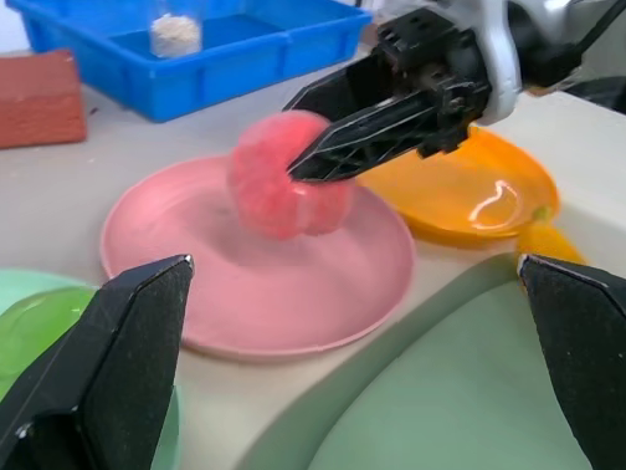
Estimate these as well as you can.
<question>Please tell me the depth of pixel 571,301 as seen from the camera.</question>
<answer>8.3 cm</answer>
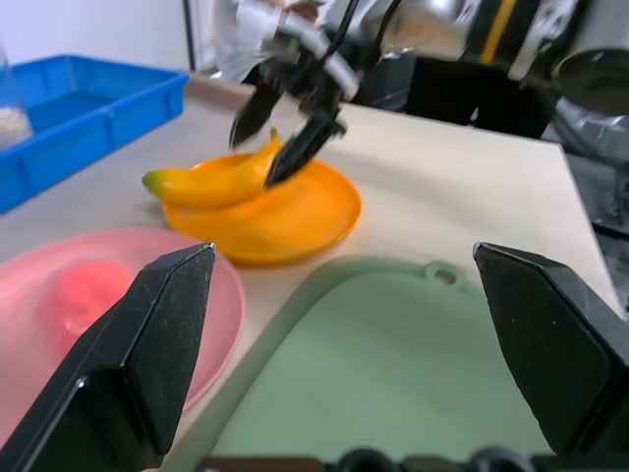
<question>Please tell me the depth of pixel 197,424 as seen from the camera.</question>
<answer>22.0 cm</answer>
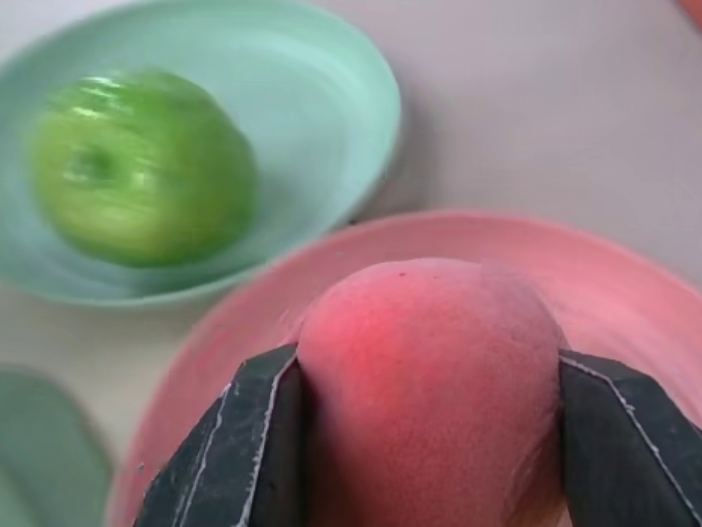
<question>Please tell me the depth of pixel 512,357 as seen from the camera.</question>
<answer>8.3 cm</answer>
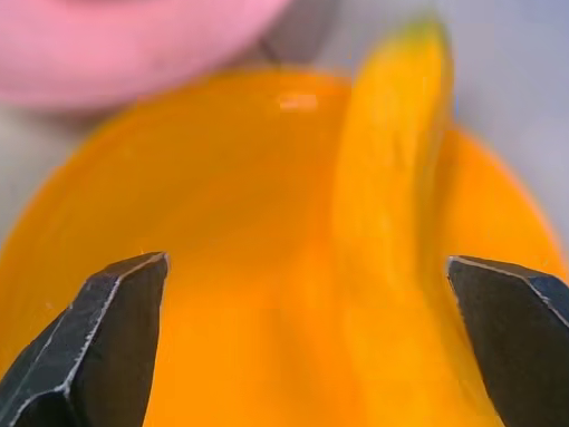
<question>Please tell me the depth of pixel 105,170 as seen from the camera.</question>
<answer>15.5 cm</answer>
